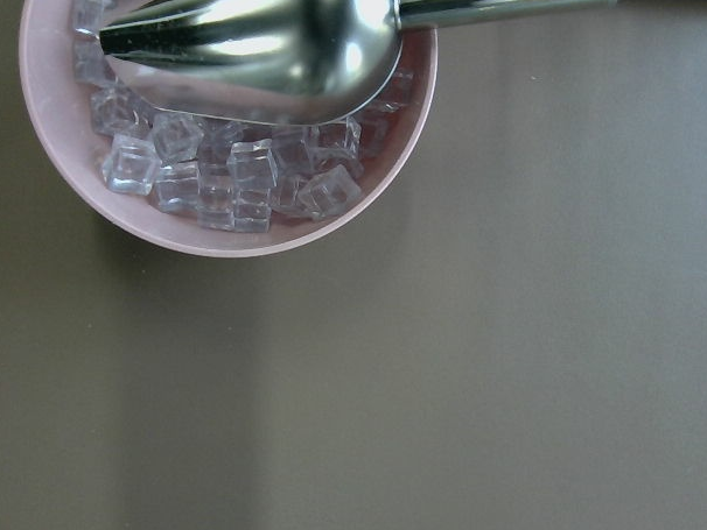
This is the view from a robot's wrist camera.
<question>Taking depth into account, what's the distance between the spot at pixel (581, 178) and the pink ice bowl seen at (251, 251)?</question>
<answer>~9.1 inches</answer>
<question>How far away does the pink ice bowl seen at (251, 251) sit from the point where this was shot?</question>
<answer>~10.1 inches</answer>
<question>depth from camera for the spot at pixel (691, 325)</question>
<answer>~14.2 inches</answer>
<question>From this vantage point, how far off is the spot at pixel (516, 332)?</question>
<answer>~14.1 inches</answer>
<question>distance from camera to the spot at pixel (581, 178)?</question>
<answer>~14.2 inches</answer>
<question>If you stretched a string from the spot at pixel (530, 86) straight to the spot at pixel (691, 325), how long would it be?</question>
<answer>~7.6 inches</answer>
